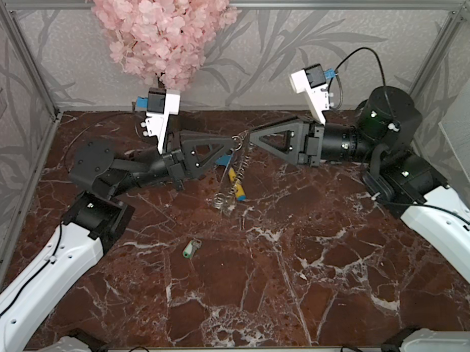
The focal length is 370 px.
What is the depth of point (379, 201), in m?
0.52
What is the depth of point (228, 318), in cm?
82.3
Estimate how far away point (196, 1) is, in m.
0.77
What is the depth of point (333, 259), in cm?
91.1
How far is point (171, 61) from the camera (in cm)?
76.8
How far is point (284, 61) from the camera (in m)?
1.14
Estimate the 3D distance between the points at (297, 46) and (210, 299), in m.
0.74
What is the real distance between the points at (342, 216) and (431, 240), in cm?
50.3
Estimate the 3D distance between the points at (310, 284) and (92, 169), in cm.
62.1
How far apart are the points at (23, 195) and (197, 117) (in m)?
0.57
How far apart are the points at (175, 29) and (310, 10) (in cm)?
49.3
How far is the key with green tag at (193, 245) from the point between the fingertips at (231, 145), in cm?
44.4
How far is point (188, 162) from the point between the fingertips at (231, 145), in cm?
7.2
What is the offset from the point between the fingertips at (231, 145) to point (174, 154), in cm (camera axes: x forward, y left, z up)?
-5.1, 8.3, -1.2
